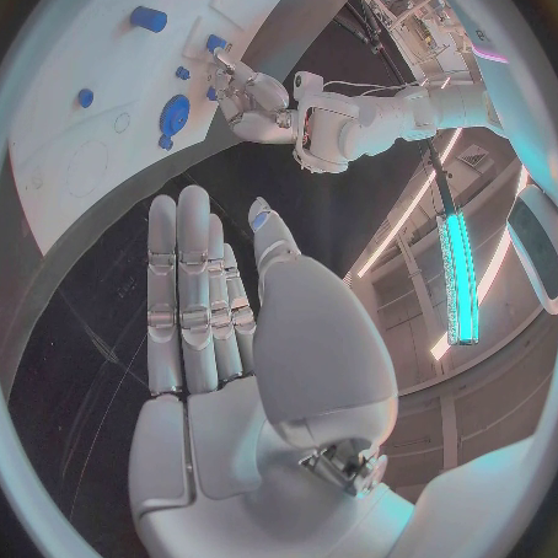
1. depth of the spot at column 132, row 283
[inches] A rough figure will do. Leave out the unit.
23
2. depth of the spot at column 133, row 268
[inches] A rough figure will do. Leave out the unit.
24
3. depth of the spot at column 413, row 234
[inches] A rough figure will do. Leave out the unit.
104
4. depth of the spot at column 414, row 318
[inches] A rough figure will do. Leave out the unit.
86
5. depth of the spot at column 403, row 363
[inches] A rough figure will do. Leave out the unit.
84
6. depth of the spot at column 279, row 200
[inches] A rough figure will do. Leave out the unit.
44
